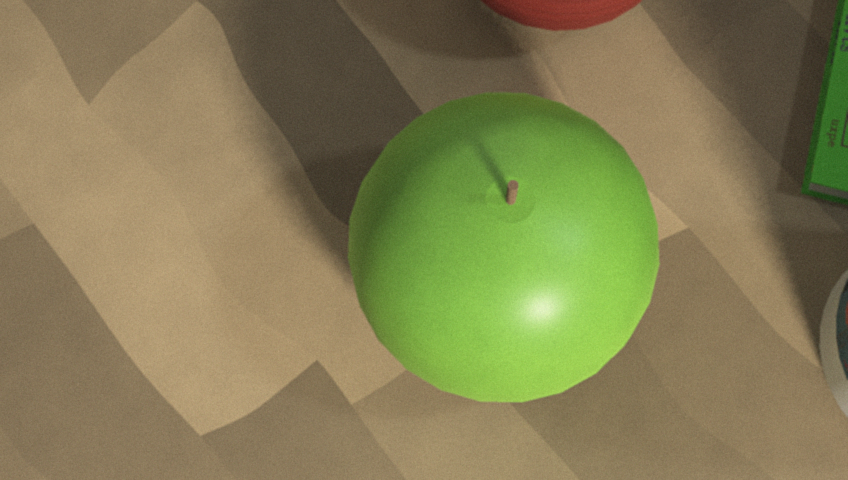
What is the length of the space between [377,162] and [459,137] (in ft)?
0.088

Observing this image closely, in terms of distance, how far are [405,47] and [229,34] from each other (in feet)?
0.184

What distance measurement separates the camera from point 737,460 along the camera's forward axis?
33.6 cm

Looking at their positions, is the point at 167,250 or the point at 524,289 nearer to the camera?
the point at 524,289

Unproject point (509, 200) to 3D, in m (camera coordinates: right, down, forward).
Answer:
(0.020, -0.009, 0.278)

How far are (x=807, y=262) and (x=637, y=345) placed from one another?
5.7cm

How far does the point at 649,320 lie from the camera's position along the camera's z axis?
0.349m

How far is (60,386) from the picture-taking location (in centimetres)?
34.5

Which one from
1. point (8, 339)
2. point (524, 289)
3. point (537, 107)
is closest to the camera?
point (524, 289)

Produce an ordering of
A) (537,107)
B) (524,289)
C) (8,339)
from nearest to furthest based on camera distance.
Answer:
(524,289) < (537,107) < (8,339)

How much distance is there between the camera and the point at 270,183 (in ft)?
1.191

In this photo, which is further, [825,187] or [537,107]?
[825,187]

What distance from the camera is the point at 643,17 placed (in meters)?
0.379

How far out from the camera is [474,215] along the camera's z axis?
0.280 m

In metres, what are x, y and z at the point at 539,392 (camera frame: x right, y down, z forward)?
(0.029, 0.039, 0.301)

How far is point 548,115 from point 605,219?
3.1 cm

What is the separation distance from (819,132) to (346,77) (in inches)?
5.70

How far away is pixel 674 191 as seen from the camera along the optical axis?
361 mm

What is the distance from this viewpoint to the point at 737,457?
0.337 metres

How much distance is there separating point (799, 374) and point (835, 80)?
0.295 ft

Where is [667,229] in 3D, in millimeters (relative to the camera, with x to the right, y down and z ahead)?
(73, -3, 357)

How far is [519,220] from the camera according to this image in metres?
0.279
